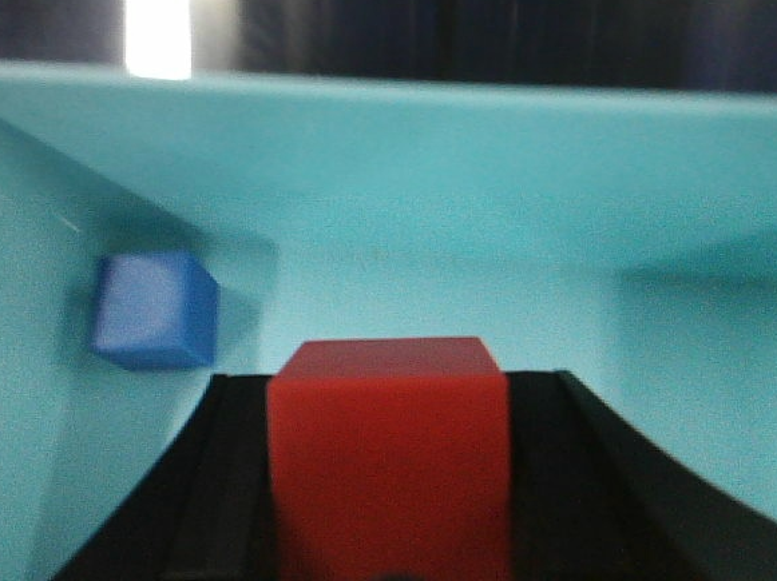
> A vertical partition drawn in the image halfway between the blue cube seen at column 154, row 310 and the red cube seen at column 388, row 474 splits the picture in two. Which part holds the red cube seen at column 388, row 474: left or right?
Right.
> To approach the red cube seen at column 388, row 474 from the side facing the blue cube seen at column 154, row 310, do I come in from the left or right, in the camera view?
Left.
